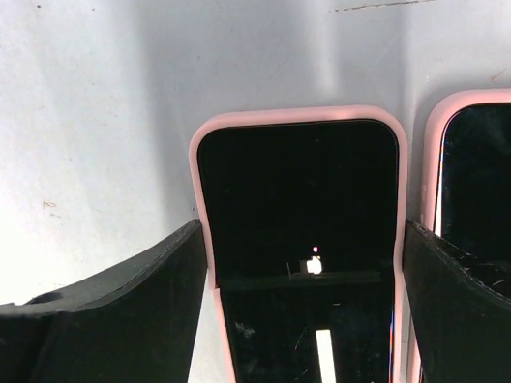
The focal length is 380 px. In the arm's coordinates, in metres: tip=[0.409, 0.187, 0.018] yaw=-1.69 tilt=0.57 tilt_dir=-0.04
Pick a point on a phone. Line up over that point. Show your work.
Phone: at (301, 188)
Where the gripper would land: (306, 229)
Gap right in the image ≈ 0.000 m
Gap up in the image ≈ 0.020 m
Image right, in the arm's axes = (cos(yaw), sin(yaw)) = (cos(-1.69), sin(-1.69)) = (-0.119, -0.993)
Image up, in the arm's axes = (-sin(yaw), cos(yaw)) = (0.993, -0.119)
Move = gap right × image right + gap up × image up = 0.000 × (-0.119, -0.993) + 0.020 × (0.993, -0.119) = (0.020, -0.002) m
Target = tip + move = (0.409, 0.187) + (0.020, -0.002) = (0.429, 0.185) m
Distance to move = √(0.020² + (-0.002)²) = 0.02010 m
Lined up before moving (within 0.02 m)? 0.02010 ≥ 0.02, so no
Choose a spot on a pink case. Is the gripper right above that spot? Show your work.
Pink case: at (359, 111)
Where the gripper would land: (306, 229)
Gap right in the image ≈ 0.020 m
Gap up in the image ≈ 0.047 m
Image right, in the arm's axes = (cos(yaw), sin(yaw)) = (cos(-1.69), sin(-1.69)) = (-0.119, -0.993)
Image up, in the arm's axes = (-sin(yaw), cos(yaw)) = (0.993, -0.119)
Move = gap right × image right + gap up × image up = 0.020 × (-0.119, -0.993) + 0.047 × (0.993, -0.119) = (0.044, -0.025) m
Target = tip + move = (0.409, 0.187) + (0.044, -0.025) = (0.453, 0.162) m
Distance to move = √(0.044² + (-0.025)²) = 0.051 m
Lined up (within 0.02 m)? 0.051 ≥ 0.02, so no
